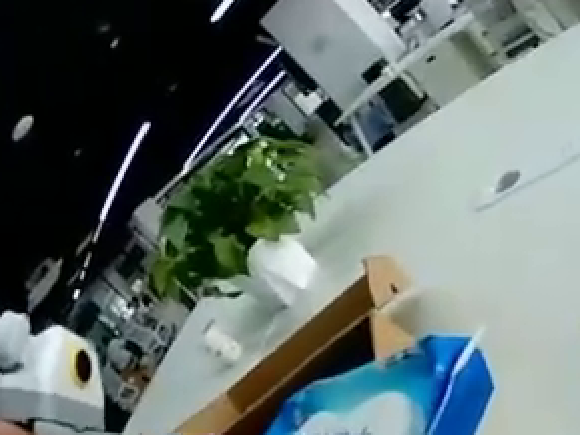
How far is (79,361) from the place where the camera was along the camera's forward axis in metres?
0.249

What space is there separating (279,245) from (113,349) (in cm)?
578.3

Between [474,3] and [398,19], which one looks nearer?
[474,3]

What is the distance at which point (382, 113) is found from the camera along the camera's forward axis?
171.86 inches

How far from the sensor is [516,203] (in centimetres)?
40.8

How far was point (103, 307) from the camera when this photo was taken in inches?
247.02

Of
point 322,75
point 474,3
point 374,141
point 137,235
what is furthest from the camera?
point 137,235

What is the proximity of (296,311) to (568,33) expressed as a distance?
827mm

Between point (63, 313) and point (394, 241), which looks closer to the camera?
point (394, 241)

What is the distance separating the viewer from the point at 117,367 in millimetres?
5311

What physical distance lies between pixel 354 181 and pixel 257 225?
0.514 metres

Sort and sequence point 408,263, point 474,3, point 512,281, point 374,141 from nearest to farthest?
point 512,281 → point 408,263 → point 474,3 → point 374,141

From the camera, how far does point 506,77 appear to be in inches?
31.79

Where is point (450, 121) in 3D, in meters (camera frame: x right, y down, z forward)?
(0.343, -0.220, 0.871)

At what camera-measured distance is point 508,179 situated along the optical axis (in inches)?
18.15

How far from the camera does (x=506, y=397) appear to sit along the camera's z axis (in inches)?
9.40

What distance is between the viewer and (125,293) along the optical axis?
6.455 metres

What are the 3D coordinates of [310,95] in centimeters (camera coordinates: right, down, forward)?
(22.0, -177.0, 601.0)

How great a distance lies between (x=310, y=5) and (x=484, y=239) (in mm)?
5462

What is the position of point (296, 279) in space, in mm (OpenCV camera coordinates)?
(10, 114, 777)

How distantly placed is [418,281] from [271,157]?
391 millimetres

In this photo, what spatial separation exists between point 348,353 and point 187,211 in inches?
16.91

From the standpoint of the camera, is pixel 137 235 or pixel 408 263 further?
pixel 137 235
